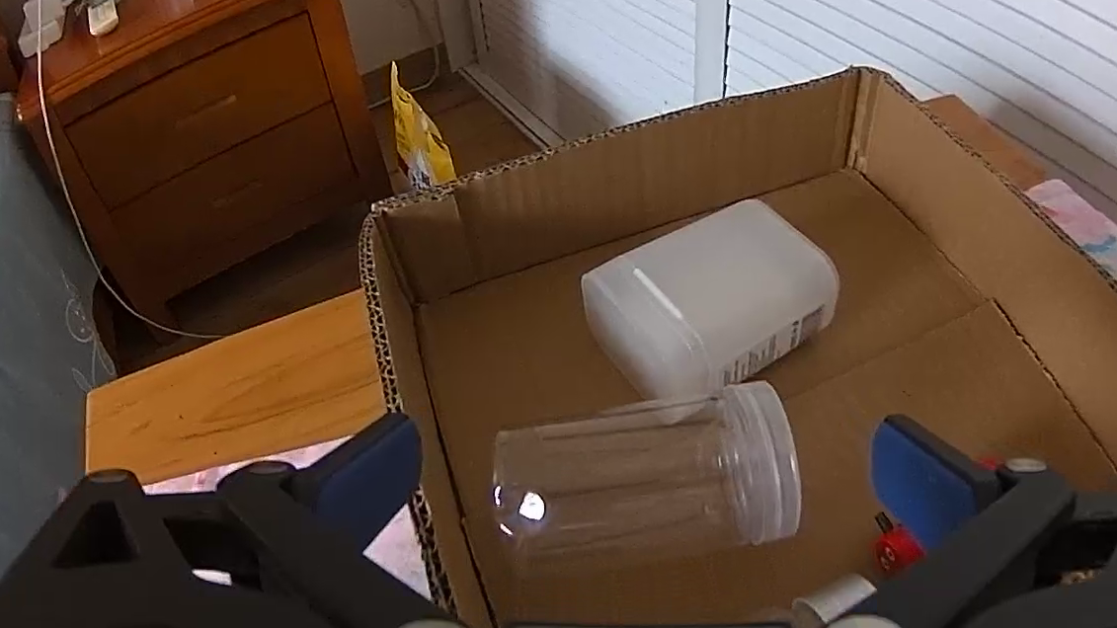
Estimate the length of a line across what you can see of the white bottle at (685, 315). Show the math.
True size ≈ 9.5 cm
Opposite edges: (605, 351), (825, 253)
Apparent size = √((825 − 605)² + (351 − 253)²) = 241 px
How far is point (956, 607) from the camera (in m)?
0.061
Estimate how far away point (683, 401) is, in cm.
24.5
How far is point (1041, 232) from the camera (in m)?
0.265
